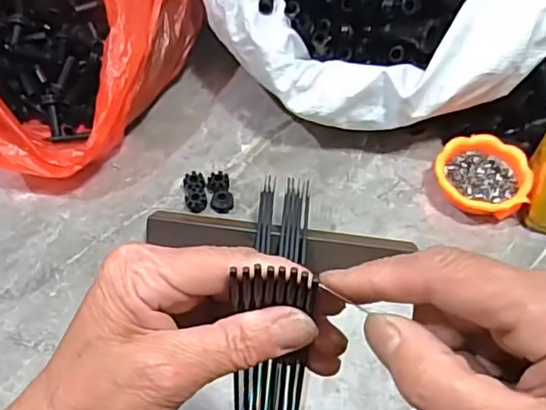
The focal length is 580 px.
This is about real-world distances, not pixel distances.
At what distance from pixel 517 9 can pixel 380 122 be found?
13.2cm

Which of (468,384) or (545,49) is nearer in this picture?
(468,384)

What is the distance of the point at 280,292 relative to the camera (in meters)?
0.231

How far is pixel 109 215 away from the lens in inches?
19.88

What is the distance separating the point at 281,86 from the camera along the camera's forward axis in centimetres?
50.3

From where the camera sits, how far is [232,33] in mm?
520

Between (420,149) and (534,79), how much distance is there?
114 mm

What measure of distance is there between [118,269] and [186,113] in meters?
0.374

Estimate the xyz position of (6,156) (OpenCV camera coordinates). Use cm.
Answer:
(-23.4, -4.2, 50.1)

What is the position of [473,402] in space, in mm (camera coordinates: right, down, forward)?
(61, 61, 178)

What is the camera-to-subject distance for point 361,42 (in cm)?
53.9

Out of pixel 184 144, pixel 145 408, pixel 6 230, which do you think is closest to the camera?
pixel 145 408

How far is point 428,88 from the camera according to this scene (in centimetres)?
50.0

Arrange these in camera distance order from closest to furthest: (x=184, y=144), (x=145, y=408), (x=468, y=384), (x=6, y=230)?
(x=468, y=384) < (x=145, y=408) < (x=6, y=230) < (x=184, y=144)

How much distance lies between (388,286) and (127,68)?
374mm

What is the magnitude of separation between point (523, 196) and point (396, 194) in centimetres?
10.2

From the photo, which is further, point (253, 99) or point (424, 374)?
point (253, 99)

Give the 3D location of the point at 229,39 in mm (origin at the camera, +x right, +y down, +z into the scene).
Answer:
(-41, -144, 530)

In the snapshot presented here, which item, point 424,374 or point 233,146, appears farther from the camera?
point 233,146

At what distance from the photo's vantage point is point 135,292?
222 mm

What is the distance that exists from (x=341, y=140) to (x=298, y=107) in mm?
68

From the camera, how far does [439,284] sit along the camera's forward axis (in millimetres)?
189

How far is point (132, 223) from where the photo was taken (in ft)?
1.646
